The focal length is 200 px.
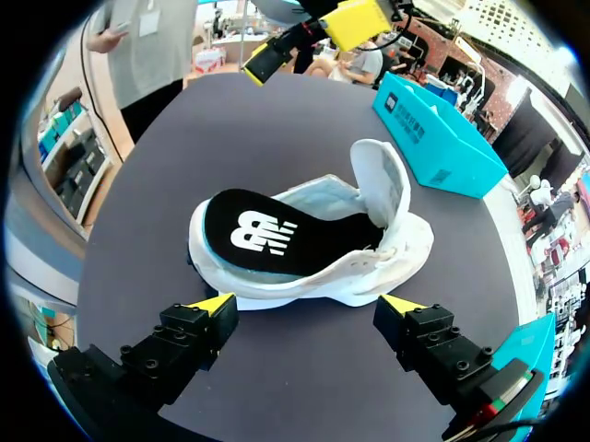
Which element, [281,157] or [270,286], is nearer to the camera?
[270,286]

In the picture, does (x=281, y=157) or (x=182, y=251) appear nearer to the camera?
(x=182, y=251)

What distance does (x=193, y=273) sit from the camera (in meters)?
0.200

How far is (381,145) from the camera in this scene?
111 mm

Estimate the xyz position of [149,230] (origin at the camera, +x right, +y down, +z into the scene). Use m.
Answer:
(-0.227, 0.006, 0.211)

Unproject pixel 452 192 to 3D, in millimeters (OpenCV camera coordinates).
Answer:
(362, -85, 385)

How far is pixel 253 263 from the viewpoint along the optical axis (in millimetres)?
122

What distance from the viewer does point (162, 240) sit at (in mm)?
210

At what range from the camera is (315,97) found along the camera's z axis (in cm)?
48.7

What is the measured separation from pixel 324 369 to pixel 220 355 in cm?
11.6

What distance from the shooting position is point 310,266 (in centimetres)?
15.1

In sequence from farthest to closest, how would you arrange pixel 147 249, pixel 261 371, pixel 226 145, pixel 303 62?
pixel 303 62
pixel 226 145
pixel 147 249
pixel 261 371

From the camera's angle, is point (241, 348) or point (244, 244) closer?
point (244, 244)

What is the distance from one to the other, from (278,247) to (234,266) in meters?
0.036

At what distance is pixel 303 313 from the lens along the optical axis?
0.205 metres

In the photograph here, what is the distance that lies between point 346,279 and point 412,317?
8.6 centimetres

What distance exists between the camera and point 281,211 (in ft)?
0.501

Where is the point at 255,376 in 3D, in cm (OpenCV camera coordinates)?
(-5.6, 16.2, 15.8)

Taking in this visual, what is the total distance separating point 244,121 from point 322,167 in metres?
0.212

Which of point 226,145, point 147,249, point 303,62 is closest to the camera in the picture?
point 147,249

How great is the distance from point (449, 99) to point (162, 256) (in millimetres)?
3659

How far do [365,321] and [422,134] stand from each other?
0.381 metres

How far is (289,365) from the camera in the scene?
0.563 feet
